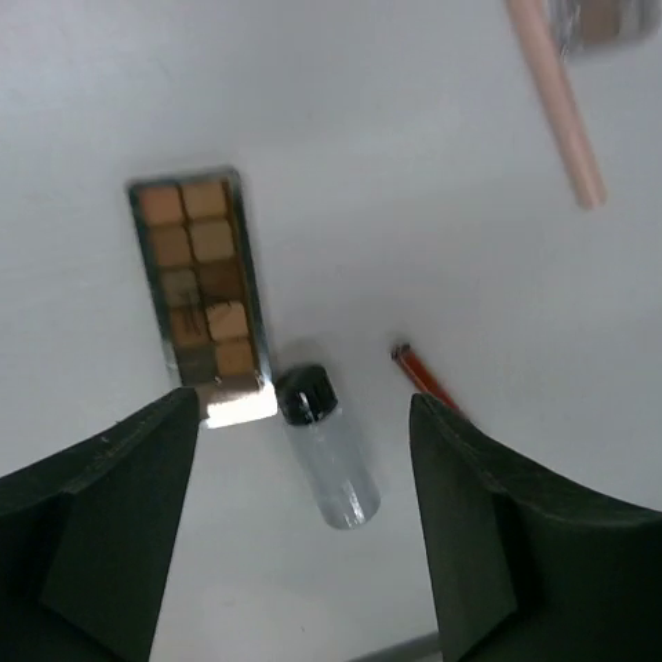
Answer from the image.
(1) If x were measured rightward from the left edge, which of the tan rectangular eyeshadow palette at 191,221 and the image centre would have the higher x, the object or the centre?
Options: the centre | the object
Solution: the centre
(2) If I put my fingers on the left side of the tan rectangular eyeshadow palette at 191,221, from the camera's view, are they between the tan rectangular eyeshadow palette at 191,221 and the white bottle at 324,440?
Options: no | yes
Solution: no
